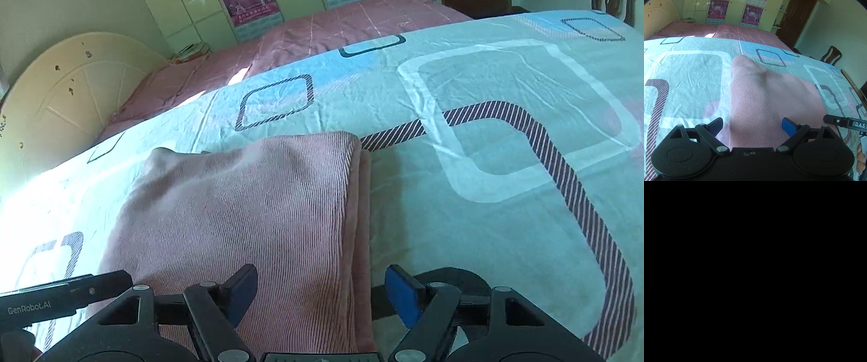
<question>From the camera, how far is the wooden chair seen at 831,55? Tell me briefly.</question>
<answer>I'd estimate 177.3 cm.</answer>
<question>Measure the straight-line distance from the wooden chair seen at 831,55 to the pink bedcover seen at 734,31. Tell me briefly.</question>
<answer>Around 215.4 cm, point to point.</answer>
<question>What depth does the camera see the pink bedcover seen at 734,31 at? Tell me briefly.</question>
<answer>It's roughly 115.5 cm from the lens.</answer>
<question>Which is the more faraway one, the point at 718,27 or the point at 676,107? Tell me briefly.</question>
<answer>Probably the point at 718,27.</answer>
<question>Estimate how far from the lens the point at 826,98 is. Tell me briefly.</question>
<answer>The point at 826,98 sits about 31.6 cm away.</answer>
<question>Checking: how far is the point at 706,51 from my camera right now? Tell me briefly.</question>
<answer>Its depth is about 29.0 cm.</answer>
<question>Of the point at 786,147 and the point at 740,24, which is a longer way from the camera? Tell me briefly.</question>
<answer>Farther: the point at 740,24</answer>
